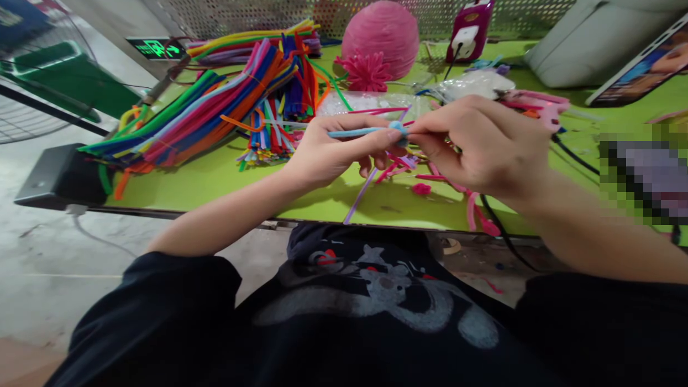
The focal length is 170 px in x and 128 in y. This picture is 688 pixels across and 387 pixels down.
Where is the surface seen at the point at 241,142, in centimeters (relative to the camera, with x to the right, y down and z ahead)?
(-19.2, -12.6, 32.2)

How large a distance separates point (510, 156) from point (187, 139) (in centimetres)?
39.9

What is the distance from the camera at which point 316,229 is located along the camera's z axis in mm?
418

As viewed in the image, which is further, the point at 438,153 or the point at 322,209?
the point at 322,209

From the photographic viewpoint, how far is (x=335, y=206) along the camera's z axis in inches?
9.70

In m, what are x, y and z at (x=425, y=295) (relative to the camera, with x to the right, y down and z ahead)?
(0.088, 0.145, 0.187)

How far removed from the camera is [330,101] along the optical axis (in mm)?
330

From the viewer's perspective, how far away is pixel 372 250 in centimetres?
30.8

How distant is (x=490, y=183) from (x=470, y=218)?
12.5 cm

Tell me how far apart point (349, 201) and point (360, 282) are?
130 millimetres

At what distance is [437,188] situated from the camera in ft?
0.831

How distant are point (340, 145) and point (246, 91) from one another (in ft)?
0.881

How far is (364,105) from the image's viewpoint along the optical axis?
13.07 inches

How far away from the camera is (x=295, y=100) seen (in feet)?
1.003

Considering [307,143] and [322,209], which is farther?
[322,209]

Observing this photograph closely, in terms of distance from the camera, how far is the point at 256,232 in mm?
1104

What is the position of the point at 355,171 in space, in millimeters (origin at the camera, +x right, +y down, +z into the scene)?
(18, -47, 279)

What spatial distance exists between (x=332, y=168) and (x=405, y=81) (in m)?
0.391

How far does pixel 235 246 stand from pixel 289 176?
1.186 meters

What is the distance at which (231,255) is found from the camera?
102.3cm
